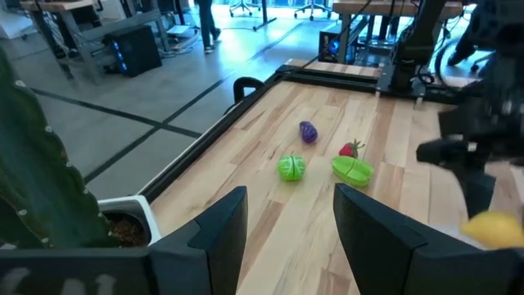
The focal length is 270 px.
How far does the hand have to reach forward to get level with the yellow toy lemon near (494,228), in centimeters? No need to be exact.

15cm.

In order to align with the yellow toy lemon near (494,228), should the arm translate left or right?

Right.

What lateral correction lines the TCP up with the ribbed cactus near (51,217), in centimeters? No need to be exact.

Left by 17cm.

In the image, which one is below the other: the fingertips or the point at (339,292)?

The point at (339,292).

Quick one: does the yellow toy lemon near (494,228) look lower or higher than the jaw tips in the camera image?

Lower.

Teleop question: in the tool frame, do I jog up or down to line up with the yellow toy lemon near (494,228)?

Down.

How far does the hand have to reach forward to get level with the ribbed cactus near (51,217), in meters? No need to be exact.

0.07m.

